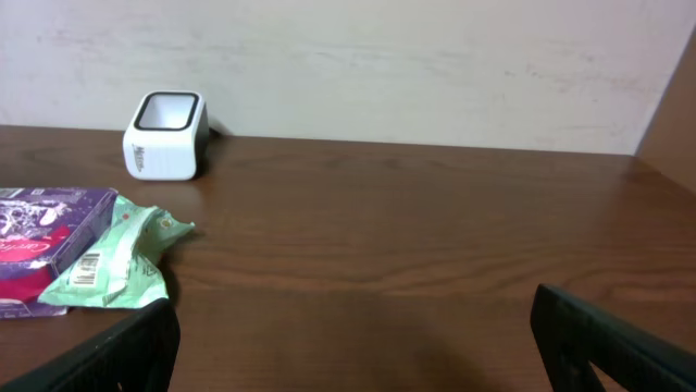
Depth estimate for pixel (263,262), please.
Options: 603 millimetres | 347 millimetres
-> 347 millimetres
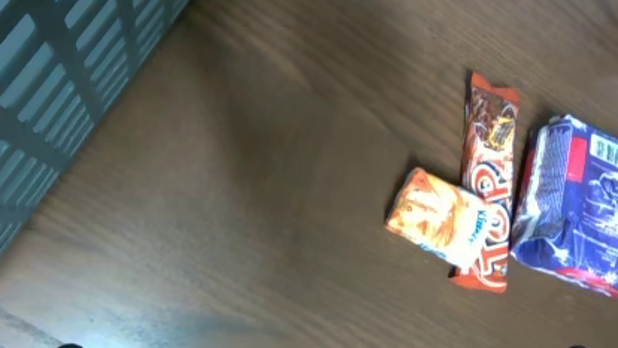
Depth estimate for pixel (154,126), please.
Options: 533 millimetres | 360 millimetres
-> 360 millimetres
